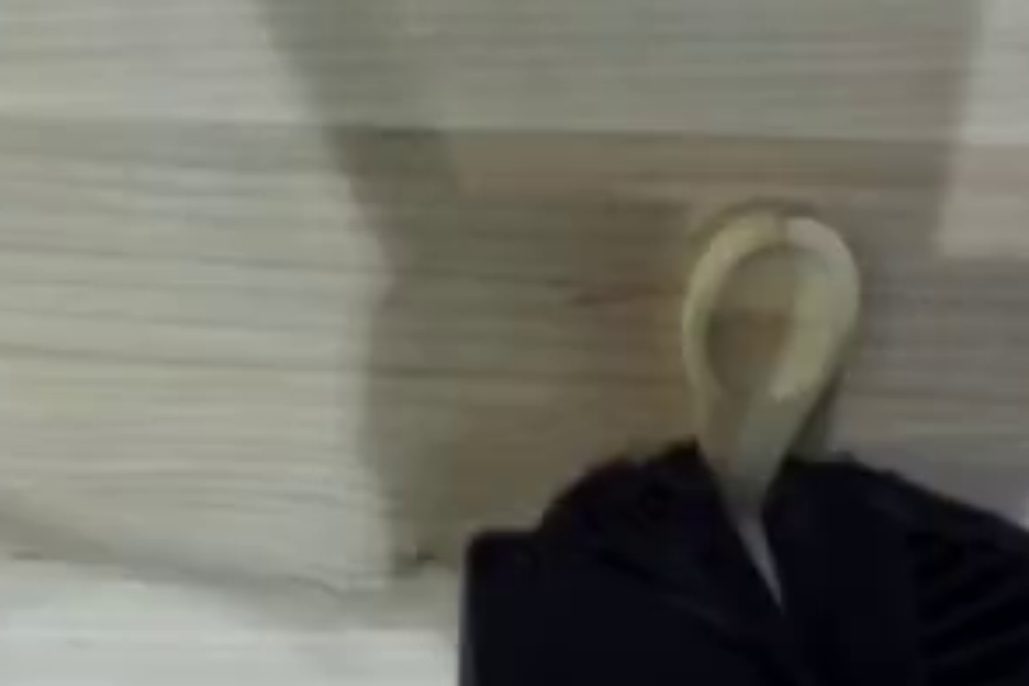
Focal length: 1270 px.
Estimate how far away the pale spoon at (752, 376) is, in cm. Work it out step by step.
Actual size ≈ 2.5 cm
Endpoints: (682, 348), (825, 405)
Size in pixels = √((825 - 682)² + (405 - 348)²) = 154 px
Depth = focal length · actual size / size in pixels = 1270 · 2.5 / 154 = 20.6 cm
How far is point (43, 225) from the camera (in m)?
0.186
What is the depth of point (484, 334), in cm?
19.5
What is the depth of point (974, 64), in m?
0.175
